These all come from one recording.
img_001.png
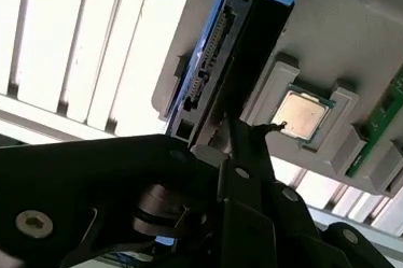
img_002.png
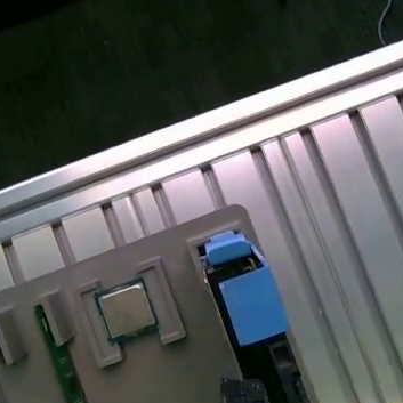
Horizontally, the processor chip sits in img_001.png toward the right.
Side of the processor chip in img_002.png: left.
